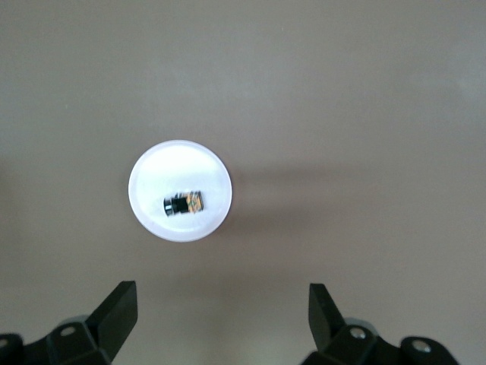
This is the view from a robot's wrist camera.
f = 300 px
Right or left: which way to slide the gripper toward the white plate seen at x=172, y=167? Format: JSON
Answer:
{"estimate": "left"}
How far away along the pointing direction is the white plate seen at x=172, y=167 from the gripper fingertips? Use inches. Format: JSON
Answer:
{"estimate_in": 14.8}
